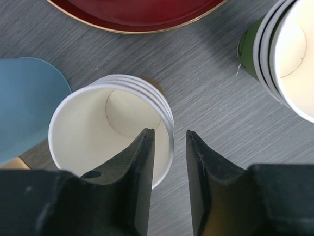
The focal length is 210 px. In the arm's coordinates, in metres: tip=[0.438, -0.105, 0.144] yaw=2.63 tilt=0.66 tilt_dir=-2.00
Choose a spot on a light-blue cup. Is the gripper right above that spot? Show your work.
Light-blue cup: pixel (27, 100)
Going straight down, the gripper lands at: (169, 132)
Error right in the picture ≈ -0.137 m
Error up in the picture ≈ 0.013 m
Picture right, in the arm's axes = (cos(yaw), sin(yaw)) = (cos(2.63), sin(2.63)) = (-0.872, 0.490)
Picture up, in the arm's axes = (-sin(yaw), cos(yaw)) = (-0.490, -0.872)
Move = error right × picture right + error up × picture up = -0.137 × (-0.872, 0.490) + 0.013 × (-0.490, -0.872) = (0.113, -0.078) m
New position = tip + move = (0.438, -0.105) + (0.113, -0.078) = (0.551, -0.183) m
Length of the move = √(0.113² + (-0.078)²) = 0.137 m
Lined up (within 0.02 m)? 0.137 ≥ 0.02, so no
